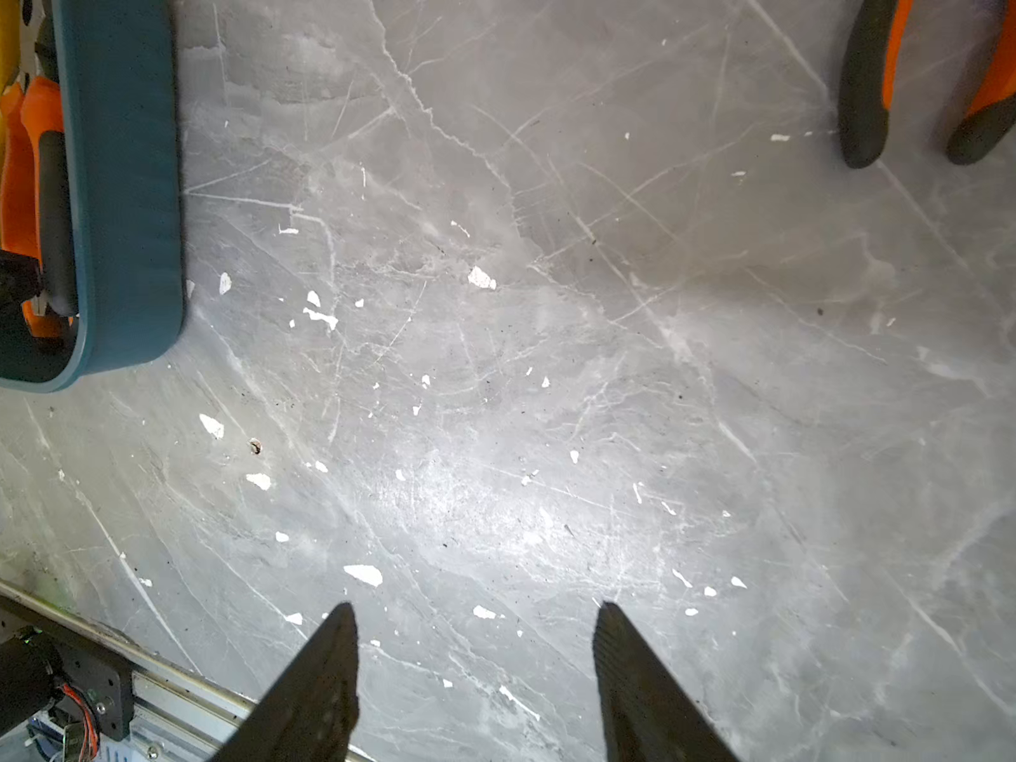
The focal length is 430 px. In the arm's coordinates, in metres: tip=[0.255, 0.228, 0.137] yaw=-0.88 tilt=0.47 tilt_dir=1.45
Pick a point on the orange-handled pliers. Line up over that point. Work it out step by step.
Orange-handled pliers: pixel (858, 86)
Where the gripper would land: (553, 456)
Offset right in the image ~ 0.105 m
Offset up in the image ~ 0.141 m
Image right, in the arm's axes = (cos(yaw), sin(yaw)) = (cos(-0.88), sin(-0.88)) = (0.637, -0.771)
Image up, in the arm's axes = (-sin(yaw), cos(yaw)) = (0.771, 0.637)
Move = offset right * image right + offset up * image up = 0.105 * (0.637, -0.771) + 0.141 * (0.771, 0.637) = (0.176, 0.009) m
Target = tip + move = (0.255, 0.228) + (0.176, 0.009) = (0.431, 0.237) m
Length of the move = sqrt(0.176**2 + 0.009**2) = 0.176 m
Already lined up (within 0.02 m)? 0.176 >= 0.02, so no
